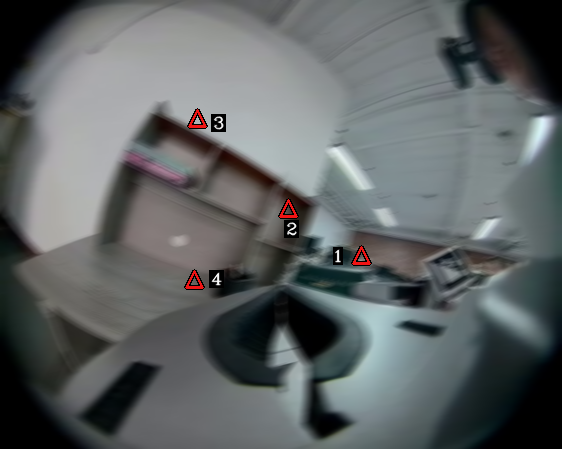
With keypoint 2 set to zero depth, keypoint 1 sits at 415.2 centimetres.
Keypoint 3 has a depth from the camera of 46.8 centimetres.
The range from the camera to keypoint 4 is 47.6 centimetres.
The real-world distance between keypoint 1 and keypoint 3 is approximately 611.2 centimetres.
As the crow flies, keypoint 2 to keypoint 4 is 60.9 centimetres.
